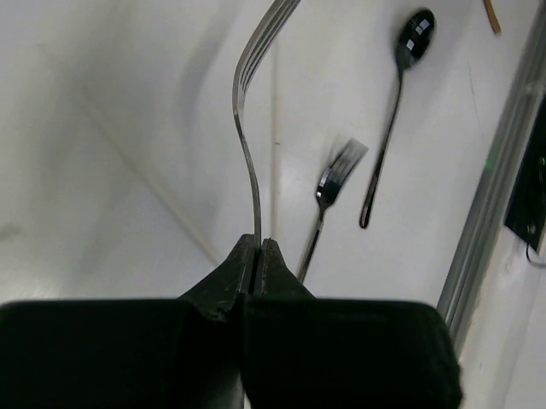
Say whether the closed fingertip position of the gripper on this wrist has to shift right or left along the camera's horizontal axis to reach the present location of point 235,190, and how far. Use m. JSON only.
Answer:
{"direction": "left", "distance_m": 0.021}

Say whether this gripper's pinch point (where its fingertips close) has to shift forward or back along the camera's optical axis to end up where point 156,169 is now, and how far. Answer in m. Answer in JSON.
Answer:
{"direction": "forward", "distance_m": 0.066}

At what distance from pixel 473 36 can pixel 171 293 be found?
41.0 centimetres

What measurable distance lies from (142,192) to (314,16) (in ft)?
0.632

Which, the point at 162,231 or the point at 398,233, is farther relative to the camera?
the point at 398,233

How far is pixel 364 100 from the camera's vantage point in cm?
29.8

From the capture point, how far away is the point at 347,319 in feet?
0.108

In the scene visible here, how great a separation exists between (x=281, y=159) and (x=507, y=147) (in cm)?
33.2

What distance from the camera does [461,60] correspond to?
0.362 meters

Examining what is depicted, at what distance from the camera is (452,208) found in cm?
37.1

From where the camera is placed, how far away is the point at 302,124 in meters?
0.267

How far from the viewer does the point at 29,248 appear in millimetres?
185

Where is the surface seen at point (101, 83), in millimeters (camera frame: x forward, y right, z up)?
(198, -102, 74)

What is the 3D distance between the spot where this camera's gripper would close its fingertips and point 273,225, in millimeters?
111

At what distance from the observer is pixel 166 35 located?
214 mm

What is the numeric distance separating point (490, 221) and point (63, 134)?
1.501ft

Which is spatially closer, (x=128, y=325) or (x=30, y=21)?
(x=128, y=325)

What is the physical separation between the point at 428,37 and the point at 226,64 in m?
0.198

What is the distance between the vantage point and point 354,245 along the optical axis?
0.992 ft

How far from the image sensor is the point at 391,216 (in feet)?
1.061

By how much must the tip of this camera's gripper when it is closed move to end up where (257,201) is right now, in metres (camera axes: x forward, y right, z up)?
(0.098, -0.006, 0.021)

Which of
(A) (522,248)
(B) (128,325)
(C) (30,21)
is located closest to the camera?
(B) (128,325)

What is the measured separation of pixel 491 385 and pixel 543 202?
25.6cm

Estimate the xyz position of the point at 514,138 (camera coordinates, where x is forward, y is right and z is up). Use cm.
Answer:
(42.3, 30.8, 8.8)

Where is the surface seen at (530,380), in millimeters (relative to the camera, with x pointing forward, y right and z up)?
(485, 375, -252)

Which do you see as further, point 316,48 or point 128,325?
point 316,48

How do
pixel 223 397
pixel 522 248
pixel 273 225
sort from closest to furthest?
pixel 223 397 → pixel 273 225 → pixel 522 248
